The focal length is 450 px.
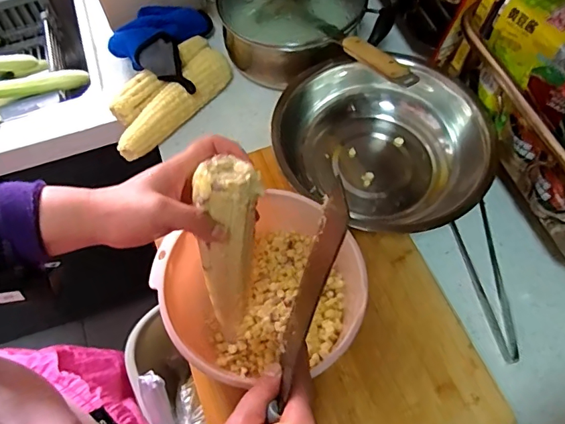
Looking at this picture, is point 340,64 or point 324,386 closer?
point 324,386

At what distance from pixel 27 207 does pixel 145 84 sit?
35.7 centimetres

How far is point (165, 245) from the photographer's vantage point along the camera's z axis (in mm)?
477

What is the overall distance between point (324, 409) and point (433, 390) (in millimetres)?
119

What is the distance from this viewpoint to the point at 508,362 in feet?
1.69

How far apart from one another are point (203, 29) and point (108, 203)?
0.46 m

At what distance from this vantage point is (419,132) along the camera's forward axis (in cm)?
58.2

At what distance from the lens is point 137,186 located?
35.8 centimetres

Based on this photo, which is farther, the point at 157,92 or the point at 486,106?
the point at 157,92

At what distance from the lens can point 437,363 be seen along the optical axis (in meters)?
0.50

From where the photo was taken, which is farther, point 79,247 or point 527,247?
point 527,247

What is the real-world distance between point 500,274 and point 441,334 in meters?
0.12

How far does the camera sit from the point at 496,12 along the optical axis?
1.759 ft

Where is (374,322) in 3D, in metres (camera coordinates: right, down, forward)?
(0.103, 0.124, 0.515)

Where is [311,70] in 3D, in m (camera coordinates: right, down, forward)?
(0.038, -0.187, 0.597)

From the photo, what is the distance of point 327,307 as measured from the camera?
0.50 metres

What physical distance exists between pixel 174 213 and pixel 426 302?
1.070 ft

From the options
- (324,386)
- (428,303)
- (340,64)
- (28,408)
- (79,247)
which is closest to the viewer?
(28,408)

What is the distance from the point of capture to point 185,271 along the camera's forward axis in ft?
1.63

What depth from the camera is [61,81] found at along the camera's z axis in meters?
0.74

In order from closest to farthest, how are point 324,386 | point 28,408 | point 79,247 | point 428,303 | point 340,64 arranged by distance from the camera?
1. point 28,408
2. point 79,247
3. point 324,386
4. point 428,303
5. point 340,64

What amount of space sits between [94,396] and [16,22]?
0.82 meters

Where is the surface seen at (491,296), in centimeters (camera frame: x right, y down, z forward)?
(25.0, 10.2, 55.5)
